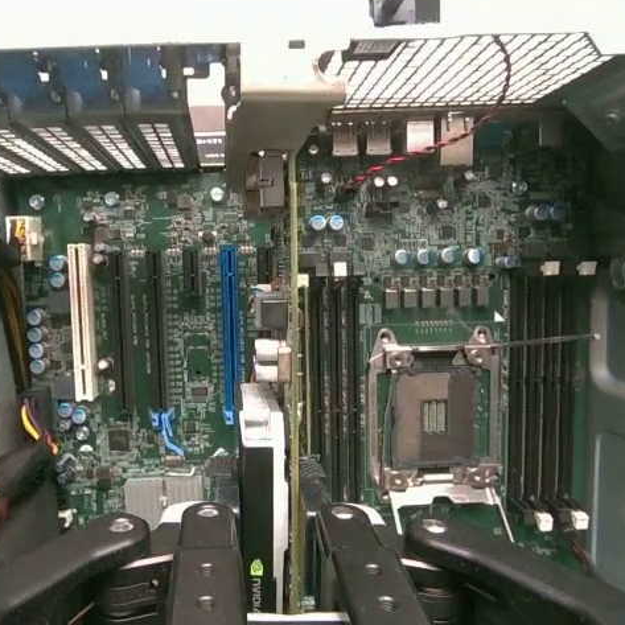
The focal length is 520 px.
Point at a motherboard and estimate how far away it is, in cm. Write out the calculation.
Location: (443, 274)
Edges: (32, 372), (578, 338)
Size in the image = sqrt((578 - 32)^2 + (372 - 338)^2) = 547 px
Real size: about 28.3 cm
Distance = focal length * real size / size in the image = 520 * 28.3 / 547 = 26.9 cm
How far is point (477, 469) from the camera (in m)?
0.30
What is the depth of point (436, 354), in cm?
29.6
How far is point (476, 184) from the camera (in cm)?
29.1
